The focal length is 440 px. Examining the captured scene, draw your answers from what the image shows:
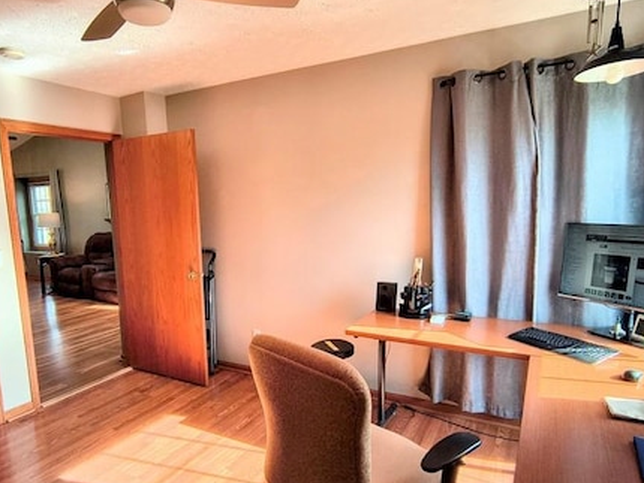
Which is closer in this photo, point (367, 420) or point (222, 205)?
point (367, 420)

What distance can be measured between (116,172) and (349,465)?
3273 millimetres

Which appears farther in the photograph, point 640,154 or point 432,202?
point 432,202

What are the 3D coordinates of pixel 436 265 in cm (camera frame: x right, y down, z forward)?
(71, 16, 287)

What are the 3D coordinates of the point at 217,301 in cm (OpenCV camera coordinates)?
(-95, 54, 383)

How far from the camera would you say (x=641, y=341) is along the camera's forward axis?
2.18m

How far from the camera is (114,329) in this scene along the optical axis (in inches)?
194

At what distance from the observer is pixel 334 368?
3.68 ft

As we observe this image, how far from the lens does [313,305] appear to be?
338 cm

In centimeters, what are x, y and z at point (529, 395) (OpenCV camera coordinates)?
(76, 58, 168)

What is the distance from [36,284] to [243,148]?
6.12 m

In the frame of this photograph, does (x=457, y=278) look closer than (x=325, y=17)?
No

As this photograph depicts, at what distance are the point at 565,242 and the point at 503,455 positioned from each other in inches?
48.4

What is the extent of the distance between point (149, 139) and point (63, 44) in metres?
1.00

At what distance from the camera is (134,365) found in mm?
3733

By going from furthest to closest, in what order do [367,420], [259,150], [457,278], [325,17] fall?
[259,150], [457,278], [325,17], [367,420]

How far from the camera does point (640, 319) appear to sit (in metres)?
2.23

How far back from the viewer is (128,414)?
289 centimetres

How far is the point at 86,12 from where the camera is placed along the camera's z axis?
207 cm

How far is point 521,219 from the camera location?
2658 mm

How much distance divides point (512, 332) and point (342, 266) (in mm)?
1234

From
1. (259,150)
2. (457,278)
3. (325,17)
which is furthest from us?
(259,150)

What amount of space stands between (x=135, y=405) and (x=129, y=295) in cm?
105
